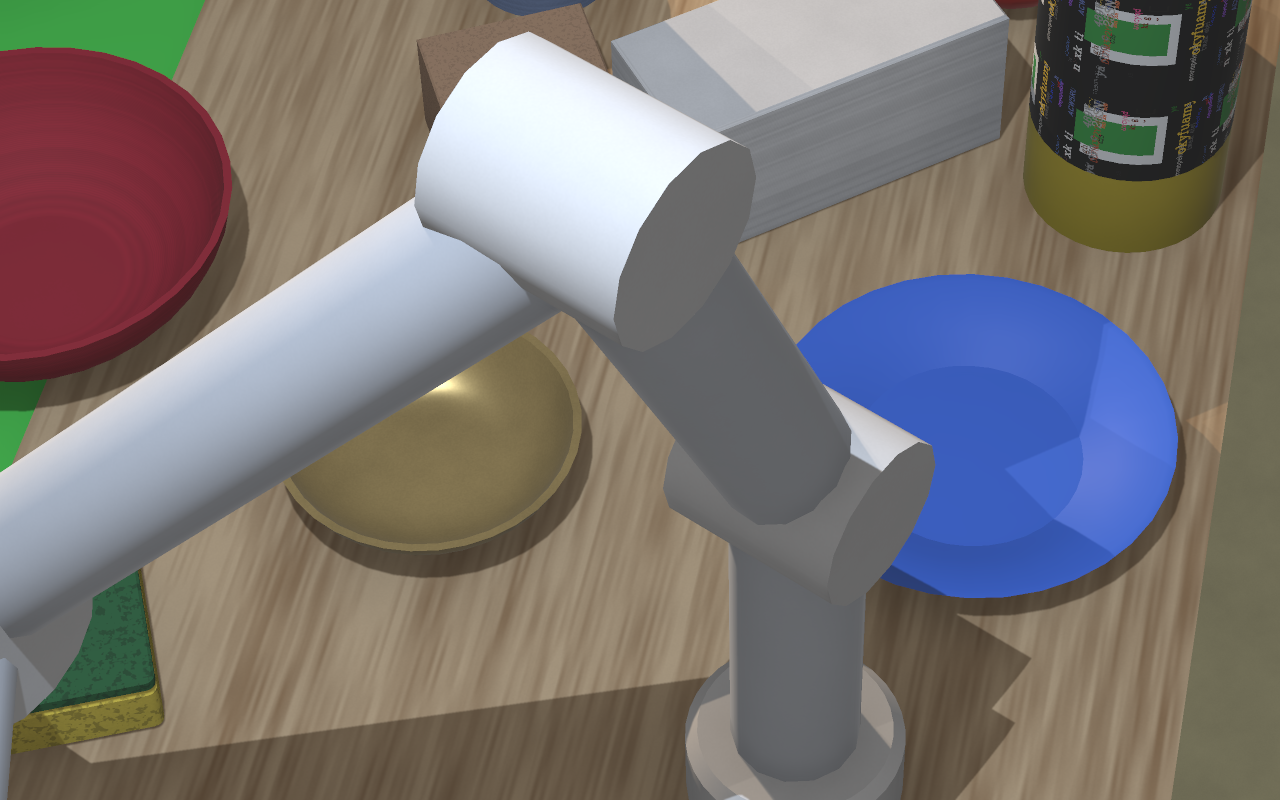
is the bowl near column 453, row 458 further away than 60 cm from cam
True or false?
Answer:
True
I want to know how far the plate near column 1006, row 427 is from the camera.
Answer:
124 cm
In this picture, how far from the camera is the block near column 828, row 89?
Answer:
126 cm
